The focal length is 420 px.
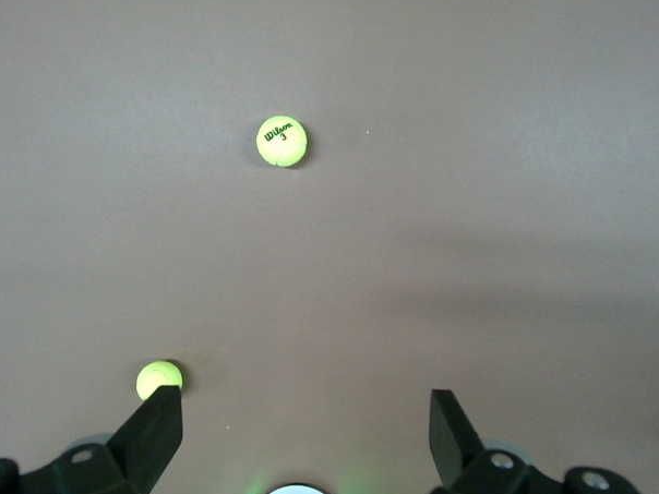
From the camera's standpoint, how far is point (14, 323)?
681mm

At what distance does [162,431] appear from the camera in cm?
13.4

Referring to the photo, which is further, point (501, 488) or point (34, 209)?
point (34, 209)

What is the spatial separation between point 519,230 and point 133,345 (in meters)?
0.635

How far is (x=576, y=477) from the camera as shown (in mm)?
98

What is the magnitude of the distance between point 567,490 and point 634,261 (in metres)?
0.682

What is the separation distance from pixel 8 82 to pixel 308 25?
1.455 feet

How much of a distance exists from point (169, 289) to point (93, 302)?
0.418ft

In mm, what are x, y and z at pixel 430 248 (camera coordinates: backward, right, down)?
(-644, 154, 2)

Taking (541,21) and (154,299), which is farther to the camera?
(154,299)

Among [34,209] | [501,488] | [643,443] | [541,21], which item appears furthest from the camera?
[643,443]

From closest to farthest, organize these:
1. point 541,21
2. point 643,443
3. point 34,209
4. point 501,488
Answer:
point 501,488, point 541,21, point 34,209, point 643,443

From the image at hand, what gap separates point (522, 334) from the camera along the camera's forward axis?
66.4 centimetres

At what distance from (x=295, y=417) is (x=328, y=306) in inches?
7.90

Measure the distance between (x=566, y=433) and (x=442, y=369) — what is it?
0.242m

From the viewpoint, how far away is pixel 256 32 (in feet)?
1.958

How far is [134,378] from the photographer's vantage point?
694mm

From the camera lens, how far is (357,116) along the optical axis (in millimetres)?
613

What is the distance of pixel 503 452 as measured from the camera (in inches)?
4.30

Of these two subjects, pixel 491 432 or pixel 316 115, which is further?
pixel 491 432

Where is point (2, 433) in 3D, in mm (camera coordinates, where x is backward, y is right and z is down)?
(-716, -557, 318)

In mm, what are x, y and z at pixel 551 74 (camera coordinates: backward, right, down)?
(-596, 315, -245)

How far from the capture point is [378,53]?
59.7 centimetres
